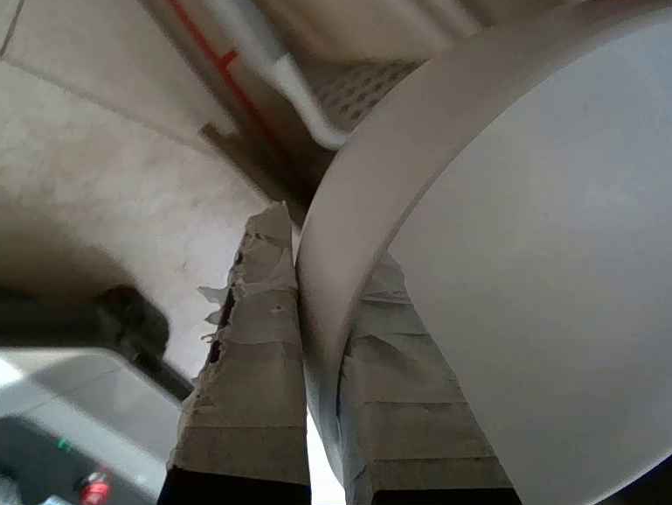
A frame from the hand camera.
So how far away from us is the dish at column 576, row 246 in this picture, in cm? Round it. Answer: About 15 cm.
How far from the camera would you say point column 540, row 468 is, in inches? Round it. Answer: About 6 in.
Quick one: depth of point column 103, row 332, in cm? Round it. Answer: About 47 cm.
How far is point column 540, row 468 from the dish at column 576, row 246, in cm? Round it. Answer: About 6 cm.
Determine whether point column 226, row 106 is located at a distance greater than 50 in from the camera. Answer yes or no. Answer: No.
